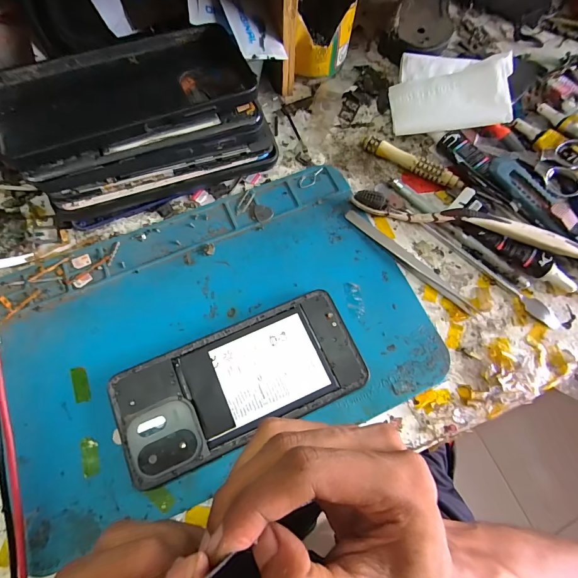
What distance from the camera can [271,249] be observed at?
0.275 metres

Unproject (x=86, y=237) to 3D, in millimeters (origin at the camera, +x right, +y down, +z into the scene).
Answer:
(-159, -40, 276)

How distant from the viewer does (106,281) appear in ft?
0.862

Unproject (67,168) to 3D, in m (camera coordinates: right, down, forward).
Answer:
(-0.138, -0.075, 0.218)

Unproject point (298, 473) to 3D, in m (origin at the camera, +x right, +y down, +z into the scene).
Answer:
(0.003, 0.063, 0.120)

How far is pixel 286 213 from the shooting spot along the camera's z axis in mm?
285

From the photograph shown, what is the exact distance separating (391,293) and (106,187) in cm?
21.6

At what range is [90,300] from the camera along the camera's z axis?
0.257m

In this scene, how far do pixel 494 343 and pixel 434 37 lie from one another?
0.289 meters

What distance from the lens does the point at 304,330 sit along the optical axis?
246 millimetres

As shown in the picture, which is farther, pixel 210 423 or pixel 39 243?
pixel 39 243

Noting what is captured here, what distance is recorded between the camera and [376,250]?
0.908 ft

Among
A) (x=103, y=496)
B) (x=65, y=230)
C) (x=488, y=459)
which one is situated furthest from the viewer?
(x=488, y=459)

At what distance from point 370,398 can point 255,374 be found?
0.262 feet

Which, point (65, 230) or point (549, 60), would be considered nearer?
point (65, 230)

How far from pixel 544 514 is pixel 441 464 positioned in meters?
0.726

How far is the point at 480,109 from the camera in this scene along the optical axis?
29.3 cm

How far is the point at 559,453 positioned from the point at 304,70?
54.70 inches

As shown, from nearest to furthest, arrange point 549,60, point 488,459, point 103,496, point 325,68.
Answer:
point 103,496 < point 325,68 < point 549,60 < point 488,459

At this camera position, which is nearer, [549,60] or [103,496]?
[103,496]

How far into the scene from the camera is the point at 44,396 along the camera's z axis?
9.20 inches

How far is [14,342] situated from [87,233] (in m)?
0.093

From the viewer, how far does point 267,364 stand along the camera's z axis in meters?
0.237
